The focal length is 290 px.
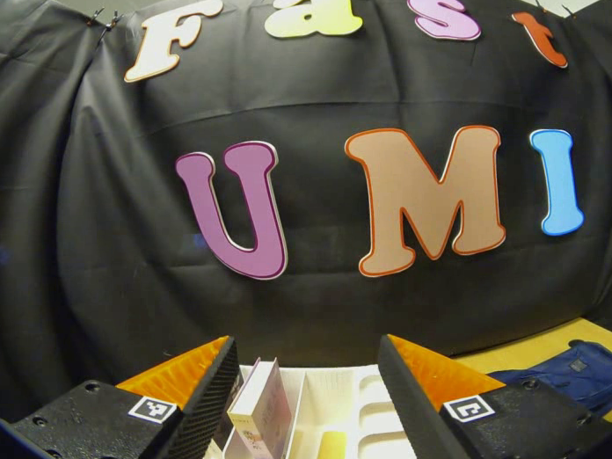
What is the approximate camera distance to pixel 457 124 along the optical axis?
47.6cm

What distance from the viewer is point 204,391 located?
86mm

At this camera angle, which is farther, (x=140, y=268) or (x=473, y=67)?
(x=140, y=268)

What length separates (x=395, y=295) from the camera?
0.54 m

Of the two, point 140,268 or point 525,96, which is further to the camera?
point 140,268

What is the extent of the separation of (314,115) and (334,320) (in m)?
0.49

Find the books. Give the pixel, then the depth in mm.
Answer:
(265, 420), 264 mm

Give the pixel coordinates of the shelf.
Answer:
(362, 425)

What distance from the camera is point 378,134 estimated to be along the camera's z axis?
1.629 feet

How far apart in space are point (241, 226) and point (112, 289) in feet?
1.34

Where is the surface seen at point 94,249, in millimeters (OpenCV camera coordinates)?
(-544, 64, 574)

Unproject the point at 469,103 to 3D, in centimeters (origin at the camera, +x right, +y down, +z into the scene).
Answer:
(35.1, -30.2, 46.9)

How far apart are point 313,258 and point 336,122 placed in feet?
1.02

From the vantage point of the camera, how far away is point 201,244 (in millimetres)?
626

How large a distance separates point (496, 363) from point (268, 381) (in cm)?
55.0

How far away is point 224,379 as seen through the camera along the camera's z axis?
4.29 inches

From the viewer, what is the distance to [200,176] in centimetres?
58.5

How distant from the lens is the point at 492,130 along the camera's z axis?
46.4 centimetres
